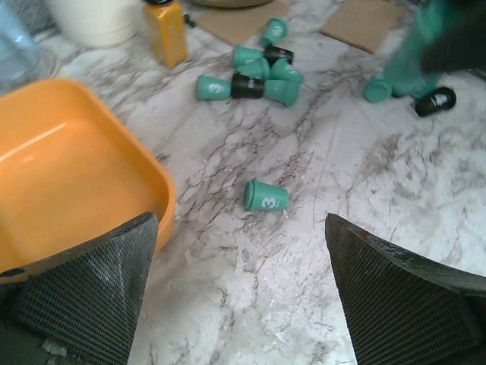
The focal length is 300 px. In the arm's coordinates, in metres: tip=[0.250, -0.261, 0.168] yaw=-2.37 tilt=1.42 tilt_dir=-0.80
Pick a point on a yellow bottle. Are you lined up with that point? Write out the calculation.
Yellow bottle: at (164, 17)
Spot straight below the gripper: (230, 288)
Offset right in the image ≈ -0.091 m
Offset up in the image ≈ 0.317 m
Image right, in the arm's axes = (cos(yaw), sin(yaw)) = (cos(-2.37), sin(-2.37)) = (-0.717, -0.697)
Image up, in the arm's axes = (-sin(yaw), cos(yaw)) = (0.697, -0.717)
Move = offset right × image right + offset up × image up = -0.091 × (-0.717, -0.697) + 0.317 × (0.697, -0.717) = (0.286, -0.164) m
Target = tip + move = (0.250, -0.261) + (0.286, -0.164) = (0.536, -0.425) m
Distance to move = √(0.286² + (-0.164)²) = 0.330 m
Lined up (within 0.02 m)? 0.330 ≥ 0.02, so no
